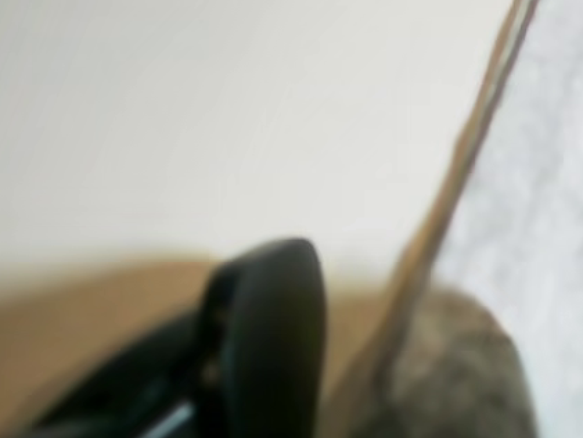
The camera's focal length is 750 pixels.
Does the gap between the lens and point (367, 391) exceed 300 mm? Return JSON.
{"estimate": false}

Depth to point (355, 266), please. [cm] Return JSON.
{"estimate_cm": 12.8}

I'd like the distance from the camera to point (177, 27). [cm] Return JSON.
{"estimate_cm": 14.5}

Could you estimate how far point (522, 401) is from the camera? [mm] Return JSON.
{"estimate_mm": 120}

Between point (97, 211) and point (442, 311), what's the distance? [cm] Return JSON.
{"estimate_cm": 5.5}

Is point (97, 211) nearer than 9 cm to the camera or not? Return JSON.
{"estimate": false}

